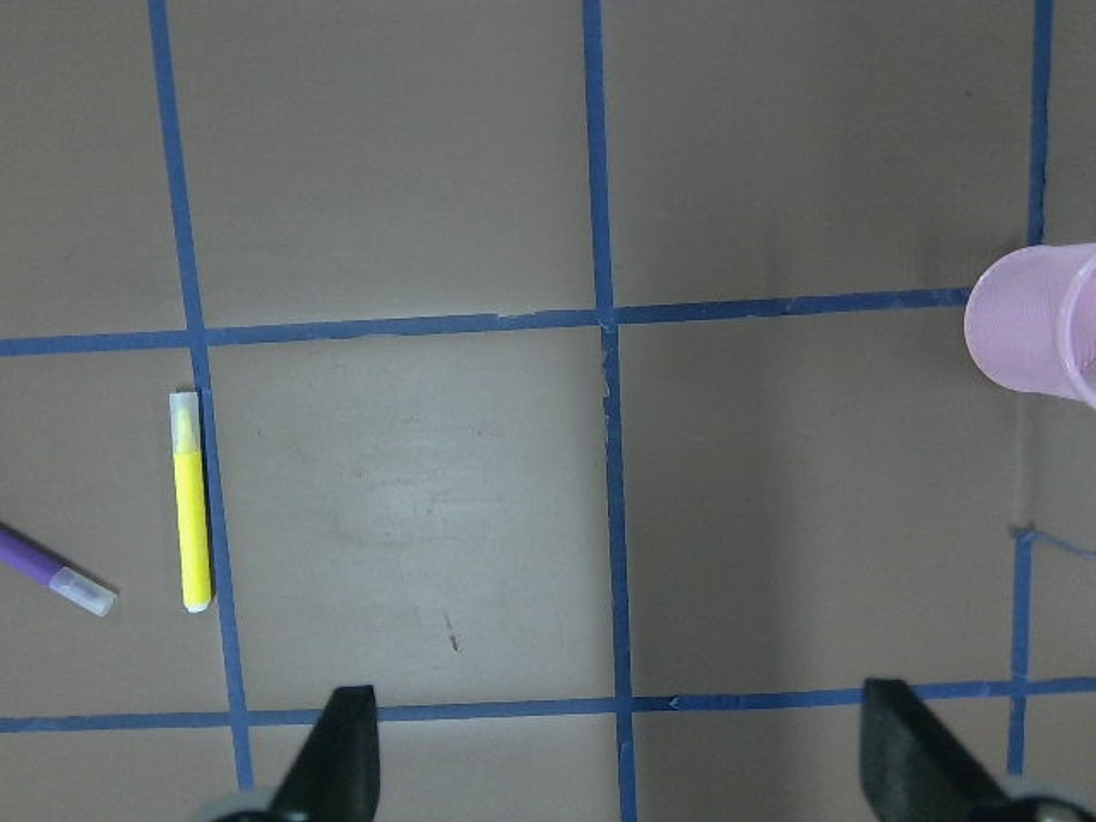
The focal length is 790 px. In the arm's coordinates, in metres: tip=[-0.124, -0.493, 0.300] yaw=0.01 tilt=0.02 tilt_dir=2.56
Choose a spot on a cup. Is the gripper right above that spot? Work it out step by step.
Cup: at (1035, 324)
Going straight down, the gripper lands at: (586, 457)
Error right in the image ~ 0.215 m
Error up in the image ~ 0.072 m
Image right, in the arm's axes = (cos(yaw), sin(yaw)) = (cos(0.01), sin(0.01)) = (1.000, 0.010)
Image up, in the arm's axes = (-sin(yaw), cos(yaw)) = (-0.010, 1.000)
Move = error right * image right + error up * image up = 0.215 * (1.000, 0.010) + 0.072 * (-0.010, 1.000) = (0.214, 0.074) m
Target = tip + move = (-0.124, -0.493) + (0.214, 0.074) = (0.090, -0.419) m
Distance to move = sqrt(0.214**2 + 0.074**2) = 0.226 m
Lined up (within 0.02 m)? 0.226 >= 0.02, so no
